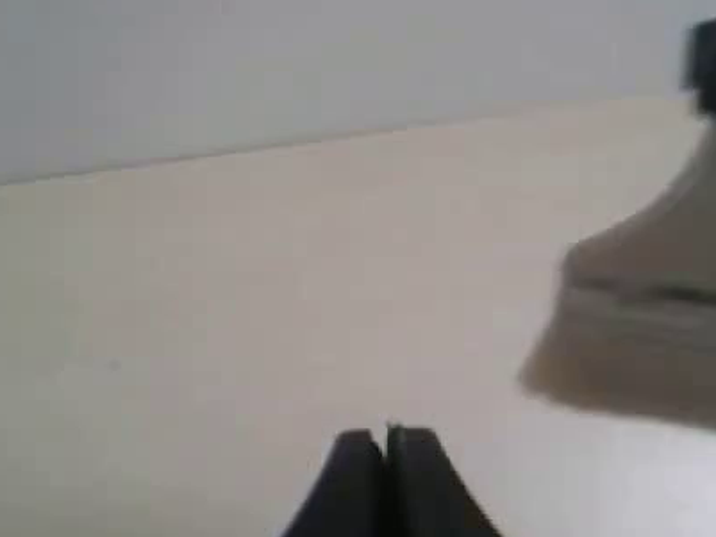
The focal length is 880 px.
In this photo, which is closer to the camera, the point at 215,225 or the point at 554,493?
the point at 554,493

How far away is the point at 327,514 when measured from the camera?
9.2cm

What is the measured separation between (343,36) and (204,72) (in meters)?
0.082

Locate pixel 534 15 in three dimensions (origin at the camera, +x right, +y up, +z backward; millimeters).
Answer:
(114, 163, -562)

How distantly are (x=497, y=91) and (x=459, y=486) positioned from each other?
1.790 ft

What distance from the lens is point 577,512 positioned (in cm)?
42.5

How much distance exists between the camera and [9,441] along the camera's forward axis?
13.73 inches

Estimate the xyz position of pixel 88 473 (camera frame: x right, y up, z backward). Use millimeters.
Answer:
(-106, -81, -351)

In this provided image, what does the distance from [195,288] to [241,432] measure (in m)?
0.085

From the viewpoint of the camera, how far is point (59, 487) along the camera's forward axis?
1.125 ft

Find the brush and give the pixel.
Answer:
(691, 289)

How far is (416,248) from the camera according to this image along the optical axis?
522 millimetres

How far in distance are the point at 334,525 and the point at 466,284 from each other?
43.0 centimetres

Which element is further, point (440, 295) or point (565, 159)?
point (565, 159)

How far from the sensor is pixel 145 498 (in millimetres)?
353

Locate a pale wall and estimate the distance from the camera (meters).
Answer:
[252, 16], 0.421 meters

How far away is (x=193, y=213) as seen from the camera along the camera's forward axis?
0.474 m

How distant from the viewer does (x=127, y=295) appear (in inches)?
16.48

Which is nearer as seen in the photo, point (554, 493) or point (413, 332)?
point (554, 493)
